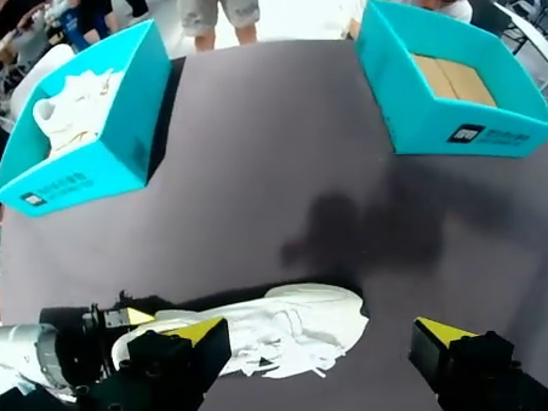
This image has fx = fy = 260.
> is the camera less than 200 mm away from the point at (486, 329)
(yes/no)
no
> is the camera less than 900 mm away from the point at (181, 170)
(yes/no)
yes
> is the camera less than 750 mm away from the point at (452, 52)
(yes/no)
yes
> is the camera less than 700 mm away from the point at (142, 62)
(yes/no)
yes
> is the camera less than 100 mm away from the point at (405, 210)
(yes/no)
no
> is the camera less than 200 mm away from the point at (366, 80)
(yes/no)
no
